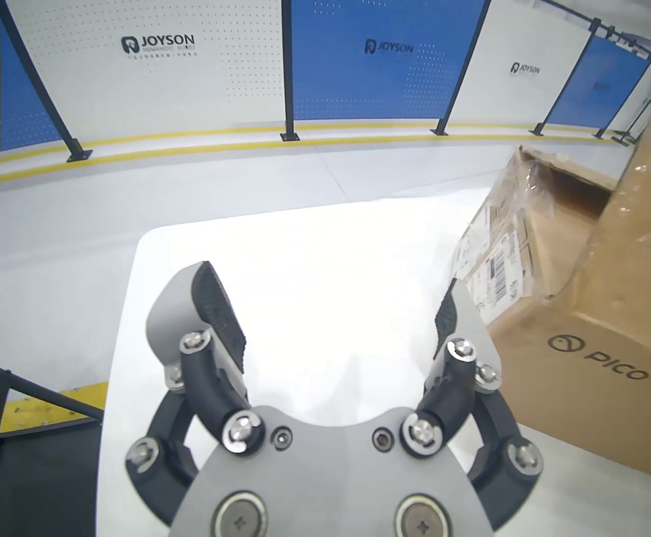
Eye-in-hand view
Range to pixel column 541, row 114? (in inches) around 97.1 in
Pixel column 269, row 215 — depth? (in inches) around 15.8 in
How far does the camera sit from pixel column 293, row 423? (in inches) around 2.4 in
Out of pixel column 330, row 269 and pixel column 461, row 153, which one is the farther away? pixel column 461, row 153
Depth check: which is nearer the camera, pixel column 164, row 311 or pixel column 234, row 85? pixel column 164, row 311
